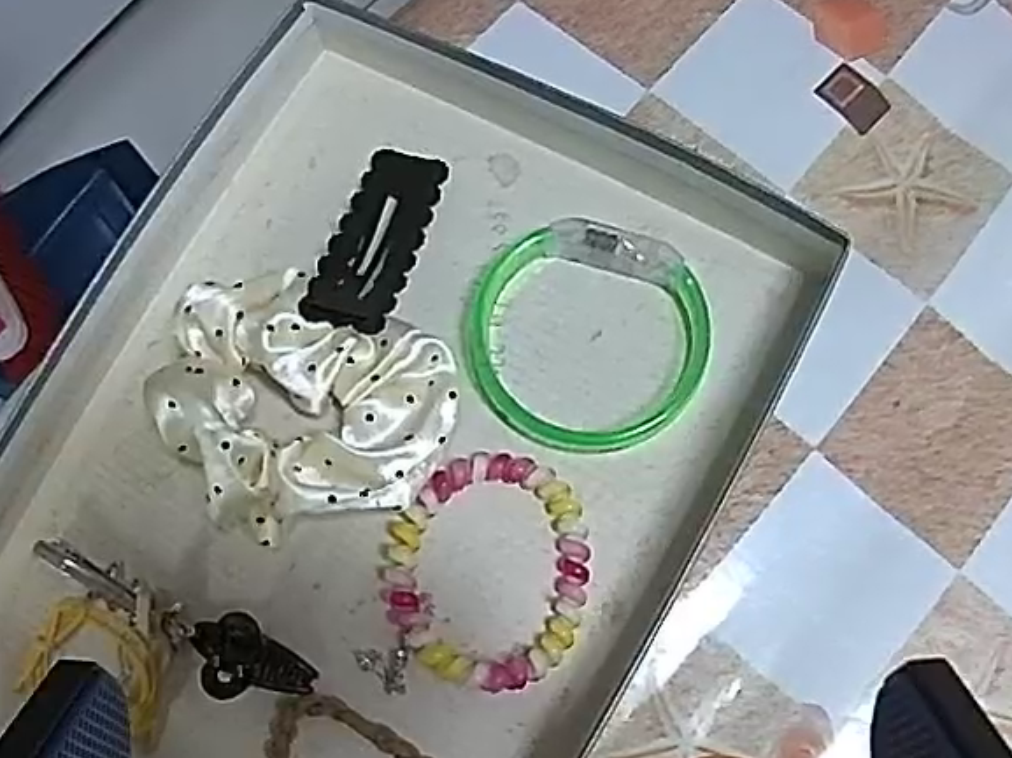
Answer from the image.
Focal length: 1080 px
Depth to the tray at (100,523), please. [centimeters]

35.4 centimeters

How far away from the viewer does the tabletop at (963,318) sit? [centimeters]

34.9 centimeters

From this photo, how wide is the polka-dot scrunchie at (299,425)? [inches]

3.5 inches

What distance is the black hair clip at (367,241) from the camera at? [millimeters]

353 millimeters

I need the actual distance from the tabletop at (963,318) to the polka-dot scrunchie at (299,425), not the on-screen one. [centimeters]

22.8 centimeters

